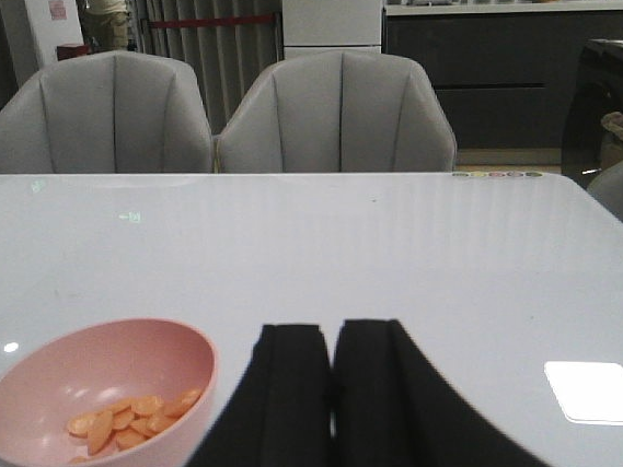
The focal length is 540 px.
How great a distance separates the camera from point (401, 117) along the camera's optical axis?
1.088 metres

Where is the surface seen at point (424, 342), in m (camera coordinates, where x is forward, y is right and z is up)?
(0.456, 0.095, -0.092)

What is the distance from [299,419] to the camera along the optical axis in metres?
0.082

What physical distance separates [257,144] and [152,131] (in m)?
0.236

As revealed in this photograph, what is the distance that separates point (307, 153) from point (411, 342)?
1.071m

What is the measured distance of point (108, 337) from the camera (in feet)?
1.283

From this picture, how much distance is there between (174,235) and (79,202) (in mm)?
215

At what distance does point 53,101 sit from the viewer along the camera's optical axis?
1.157m

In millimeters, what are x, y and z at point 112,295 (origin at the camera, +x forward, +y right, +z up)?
(547, -199, -62)

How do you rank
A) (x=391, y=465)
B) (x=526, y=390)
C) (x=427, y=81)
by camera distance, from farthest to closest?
(x=427, y=81) > (x=526, y=390) > (x=391, y=465)

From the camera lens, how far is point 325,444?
79mm

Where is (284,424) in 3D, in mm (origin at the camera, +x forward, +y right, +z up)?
(81, -4, -28)

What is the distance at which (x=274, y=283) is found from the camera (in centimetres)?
55.6

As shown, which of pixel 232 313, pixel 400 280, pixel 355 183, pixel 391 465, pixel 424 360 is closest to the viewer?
pixel 391 465

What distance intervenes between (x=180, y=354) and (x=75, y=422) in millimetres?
76

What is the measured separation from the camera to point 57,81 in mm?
1157

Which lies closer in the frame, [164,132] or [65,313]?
[65,313]

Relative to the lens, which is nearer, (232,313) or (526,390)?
(526,390)

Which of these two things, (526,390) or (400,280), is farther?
(400,280)

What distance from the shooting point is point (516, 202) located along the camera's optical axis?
0.742 metres

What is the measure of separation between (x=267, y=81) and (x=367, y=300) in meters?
0.737

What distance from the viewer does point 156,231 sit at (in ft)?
2.275
